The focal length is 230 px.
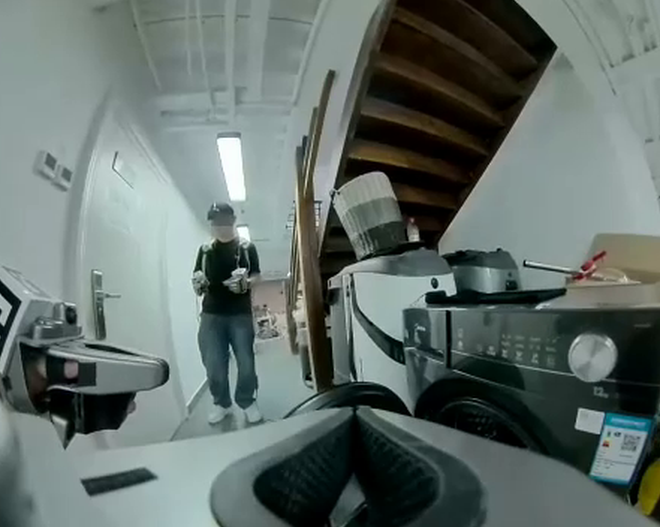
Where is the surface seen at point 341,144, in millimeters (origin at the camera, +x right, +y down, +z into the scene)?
(59, -732, 1344)

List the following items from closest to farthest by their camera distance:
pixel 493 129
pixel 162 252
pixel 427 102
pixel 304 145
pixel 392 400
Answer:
pixel 392 400 → pixel 427 102 → pixel 493 129 → pixel 162 252 → pixel 304 145

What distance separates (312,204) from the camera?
79.74 inches

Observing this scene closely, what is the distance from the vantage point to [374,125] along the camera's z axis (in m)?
1.323

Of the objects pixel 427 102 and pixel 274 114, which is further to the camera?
pixel 274 114

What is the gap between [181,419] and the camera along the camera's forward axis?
1.467 meters

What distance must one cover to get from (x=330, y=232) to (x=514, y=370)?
66.30 inches

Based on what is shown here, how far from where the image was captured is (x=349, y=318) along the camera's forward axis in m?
1.118

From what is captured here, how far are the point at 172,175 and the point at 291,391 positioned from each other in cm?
263.7

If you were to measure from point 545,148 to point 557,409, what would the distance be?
184.2 cm

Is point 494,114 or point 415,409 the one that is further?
point 494,114

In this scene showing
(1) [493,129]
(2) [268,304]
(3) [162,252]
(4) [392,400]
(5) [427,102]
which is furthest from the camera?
(2) [268,304]

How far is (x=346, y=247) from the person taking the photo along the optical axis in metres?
2.016

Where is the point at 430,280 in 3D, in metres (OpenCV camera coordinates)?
(0.450, 0.070, 0.953)

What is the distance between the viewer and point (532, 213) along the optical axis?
1.272 m

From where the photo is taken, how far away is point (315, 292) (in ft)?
6.321

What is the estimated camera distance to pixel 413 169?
157.3 centimetres

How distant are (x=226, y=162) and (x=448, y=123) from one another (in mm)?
1871

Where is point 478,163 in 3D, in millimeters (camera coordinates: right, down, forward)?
(1232, -905, 1662)

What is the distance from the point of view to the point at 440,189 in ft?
6.092

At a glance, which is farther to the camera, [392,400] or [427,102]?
[427,102]

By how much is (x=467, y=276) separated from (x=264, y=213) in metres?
3.382

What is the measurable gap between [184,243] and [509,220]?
3.080 m
